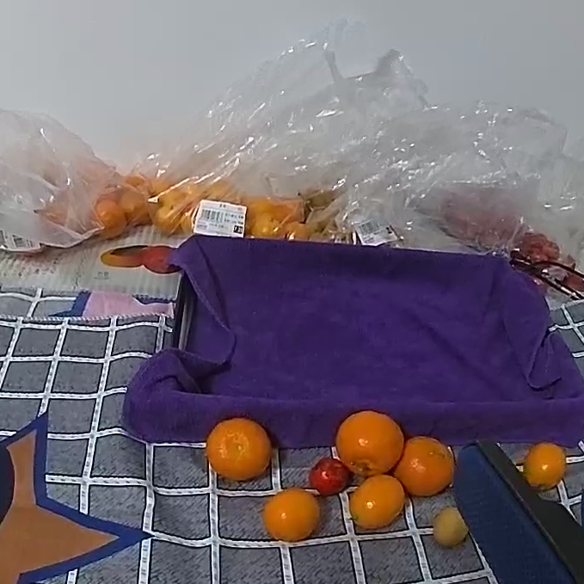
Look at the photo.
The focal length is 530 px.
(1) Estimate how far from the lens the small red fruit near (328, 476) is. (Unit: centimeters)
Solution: about 31.7 centimeters
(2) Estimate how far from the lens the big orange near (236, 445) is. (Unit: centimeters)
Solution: about 31.8 centimeters
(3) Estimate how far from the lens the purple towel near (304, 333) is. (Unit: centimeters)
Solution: about 44.2 centimeters
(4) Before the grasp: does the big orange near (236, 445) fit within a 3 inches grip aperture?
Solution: yes
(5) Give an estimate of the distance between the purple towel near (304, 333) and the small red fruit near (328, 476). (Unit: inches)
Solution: about 5.9 inches
